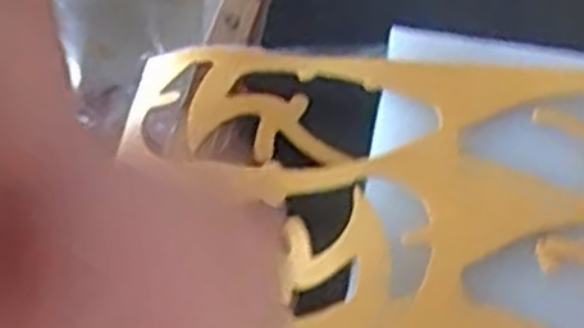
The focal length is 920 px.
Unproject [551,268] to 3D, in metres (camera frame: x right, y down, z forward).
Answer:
(0.172, 0.070, 0.598)

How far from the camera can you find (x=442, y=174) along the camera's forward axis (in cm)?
65.0

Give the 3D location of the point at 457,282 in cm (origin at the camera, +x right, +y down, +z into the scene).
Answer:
(10.7, 7.6, 58.8)

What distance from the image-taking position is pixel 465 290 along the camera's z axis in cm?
58.5

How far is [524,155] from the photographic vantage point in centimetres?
66.0

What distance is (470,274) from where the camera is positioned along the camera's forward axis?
590 millimetres

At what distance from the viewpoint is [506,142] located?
2.180 feet

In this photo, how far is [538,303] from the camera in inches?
22.80

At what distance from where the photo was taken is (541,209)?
2.045ft

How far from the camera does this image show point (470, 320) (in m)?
0.571

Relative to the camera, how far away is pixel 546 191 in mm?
634

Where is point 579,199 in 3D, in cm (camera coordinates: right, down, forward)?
(20.2, 2.5, 62.9)
